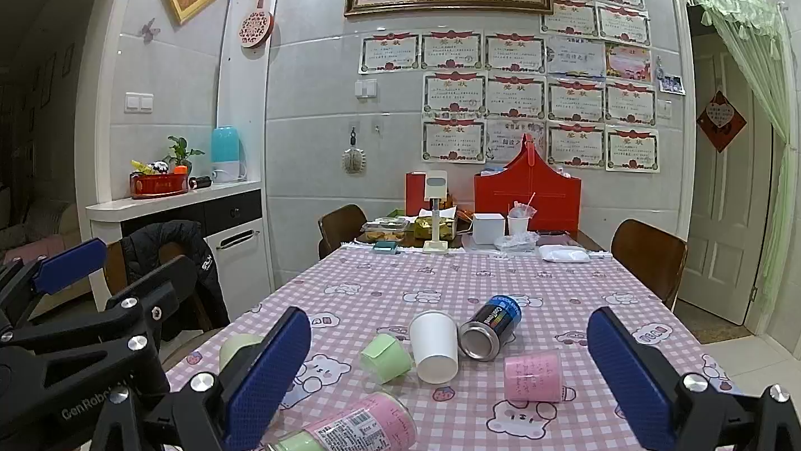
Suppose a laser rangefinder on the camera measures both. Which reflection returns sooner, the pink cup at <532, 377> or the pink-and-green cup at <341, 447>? the pink-and-green cup
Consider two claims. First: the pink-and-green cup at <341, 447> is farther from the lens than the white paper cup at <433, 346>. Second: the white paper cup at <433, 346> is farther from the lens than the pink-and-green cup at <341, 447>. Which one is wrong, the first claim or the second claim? the first claim
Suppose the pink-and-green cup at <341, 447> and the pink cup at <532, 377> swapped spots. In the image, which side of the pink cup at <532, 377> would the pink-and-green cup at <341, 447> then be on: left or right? right
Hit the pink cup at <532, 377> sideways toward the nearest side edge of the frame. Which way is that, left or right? right
